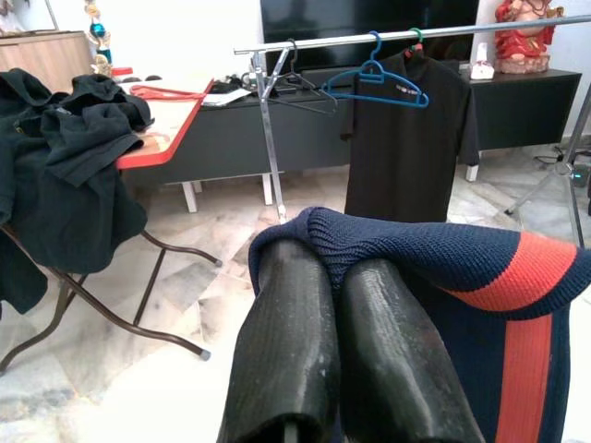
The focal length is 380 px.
Q: Using depth, how far is pixel (170, 117) from pixel (177, 363)? Answer in centimetres. Reply in plain English.
A: Around 71.4 centimetres, point to point.
Q: Determine whether pixel (404, 311) is located at a distance greater than 3 centimetres from the camera. Return a boolean.
A: True
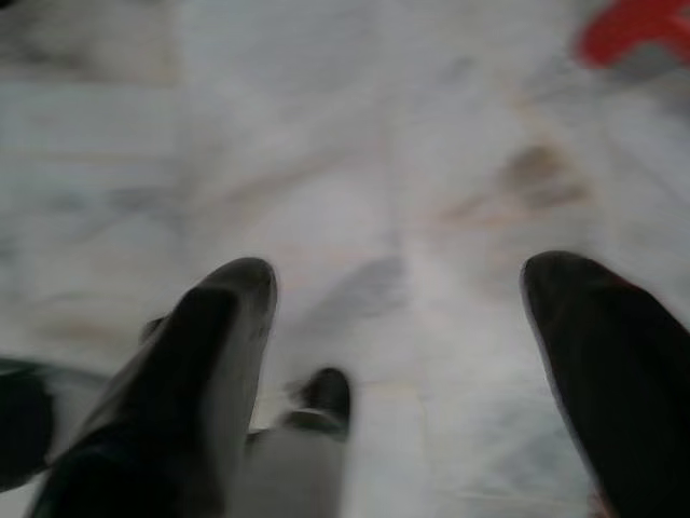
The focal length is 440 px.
Q: Using depth, how far is pixel (377, 298) from pixel (14, 103)? Answer in centimetres. Reply in plain English.
A: Around 76.9 centimetres, point to point.
Q: Determine whether pixel (77, 208) is located at a distance greater than 200 centimetres from the camera. Return a boolean.
A: False
